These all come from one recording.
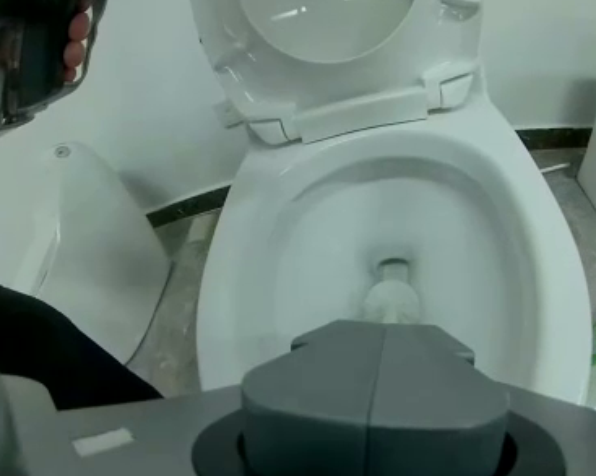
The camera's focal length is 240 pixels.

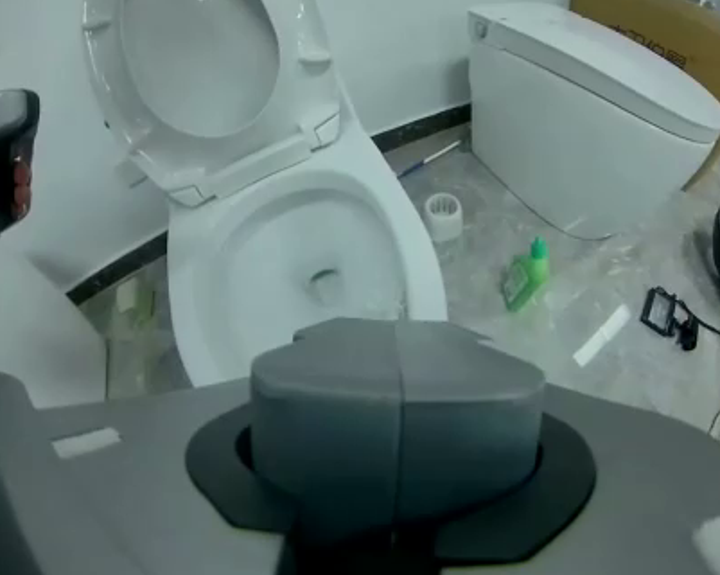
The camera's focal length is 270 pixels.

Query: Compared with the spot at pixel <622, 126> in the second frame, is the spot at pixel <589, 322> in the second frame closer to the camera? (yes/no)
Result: No
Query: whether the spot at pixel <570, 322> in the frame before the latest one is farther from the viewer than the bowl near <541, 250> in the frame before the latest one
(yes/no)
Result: No
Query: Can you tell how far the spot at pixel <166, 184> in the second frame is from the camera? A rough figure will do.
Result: 0.38 m
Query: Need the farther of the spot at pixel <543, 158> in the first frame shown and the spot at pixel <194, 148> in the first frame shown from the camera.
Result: The spot at pixel <194, 148> in the first frame shown
